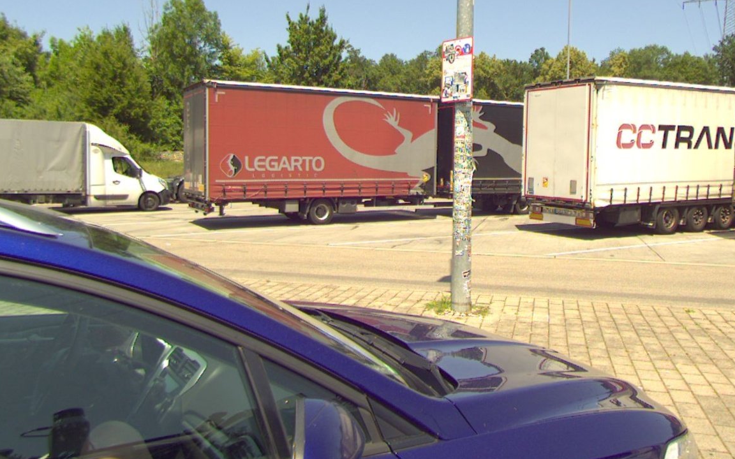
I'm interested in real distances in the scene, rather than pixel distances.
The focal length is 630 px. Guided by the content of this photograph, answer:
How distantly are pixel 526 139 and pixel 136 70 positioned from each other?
33.2 m

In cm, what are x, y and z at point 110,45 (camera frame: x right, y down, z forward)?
(-1542, -1062, 3746)

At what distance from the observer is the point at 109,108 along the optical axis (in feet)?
119

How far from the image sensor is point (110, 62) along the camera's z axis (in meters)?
36.6

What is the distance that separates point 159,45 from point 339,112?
2710 centimetres

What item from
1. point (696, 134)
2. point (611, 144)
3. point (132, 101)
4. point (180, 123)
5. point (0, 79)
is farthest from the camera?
point (0, 79)

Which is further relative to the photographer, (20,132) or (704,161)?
(20,132)

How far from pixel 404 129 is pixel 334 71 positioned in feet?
80.6

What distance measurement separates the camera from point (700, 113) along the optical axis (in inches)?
695

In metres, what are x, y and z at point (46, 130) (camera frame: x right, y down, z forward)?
(-11.03, -3.29, 21.65)

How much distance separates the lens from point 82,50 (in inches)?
1639

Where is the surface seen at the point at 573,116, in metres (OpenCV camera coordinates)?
(5.31, -2.79, 15.89)

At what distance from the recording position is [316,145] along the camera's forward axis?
1886cm

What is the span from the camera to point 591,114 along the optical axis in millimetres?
15589

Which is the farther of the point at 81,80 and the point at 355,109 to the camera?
the point at 81,80

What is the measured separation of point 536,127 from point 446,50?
11383mm

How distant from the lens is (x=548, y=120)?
659 inches

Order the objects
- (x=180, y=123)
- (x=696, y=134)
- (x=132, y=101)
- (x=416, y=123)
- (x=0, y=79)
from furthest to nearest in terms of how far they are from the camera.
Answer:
(x=0, y=79) > (x=132, y=101) > (x=416, y=123) > (x=180, y=123) > (x=696, y=134)

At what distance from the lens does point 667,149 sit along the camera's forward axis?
17129mm

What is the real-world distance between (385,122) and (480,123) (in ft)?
13.1

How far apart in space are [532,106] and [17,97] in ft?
110

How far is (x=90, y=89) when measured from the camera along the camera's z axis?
3638cm
